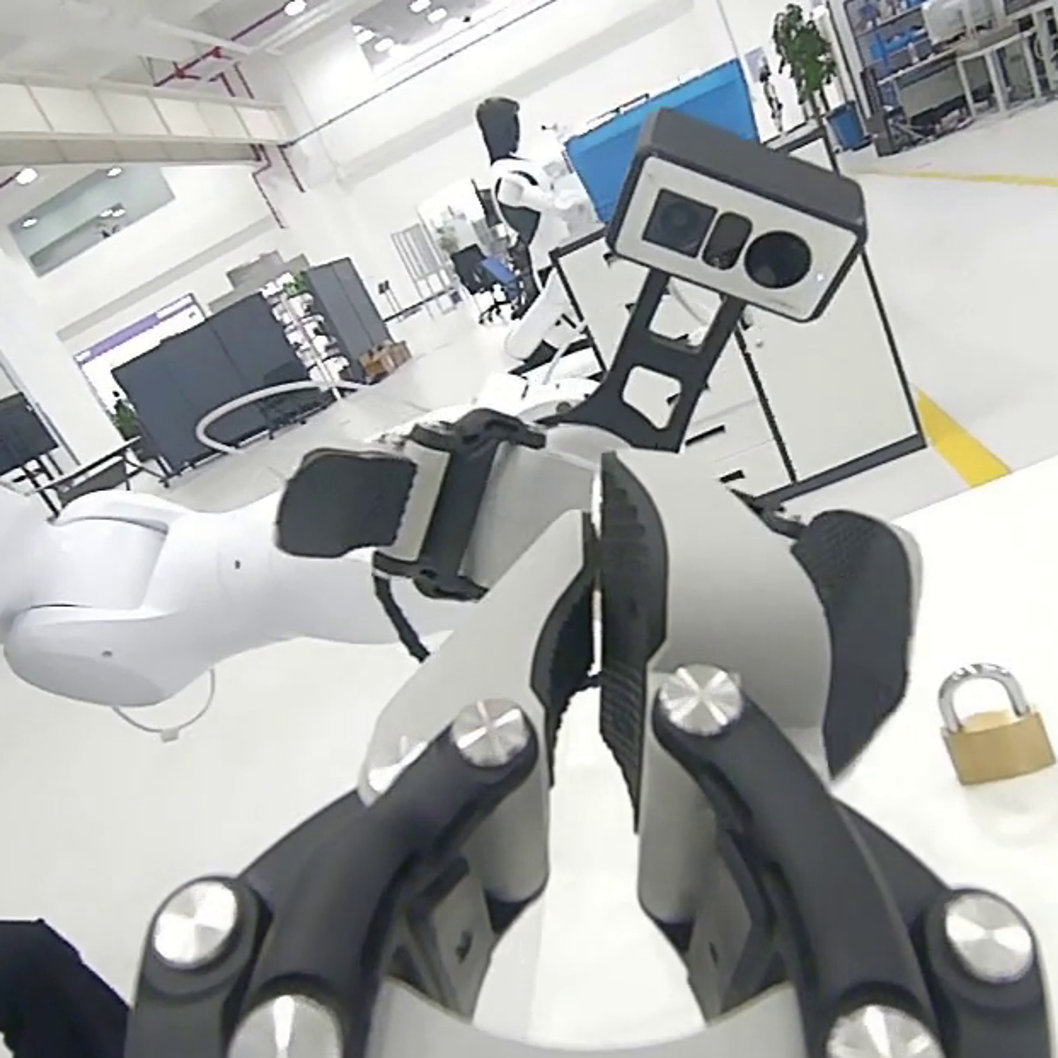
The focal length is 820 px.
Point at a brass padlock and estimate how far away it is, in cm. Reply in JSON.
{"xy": [992, 745], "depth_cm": 37.6}
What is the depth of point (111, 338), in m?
6.410
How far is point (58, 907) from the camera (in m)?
2.128
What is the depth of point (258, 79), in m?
6.604
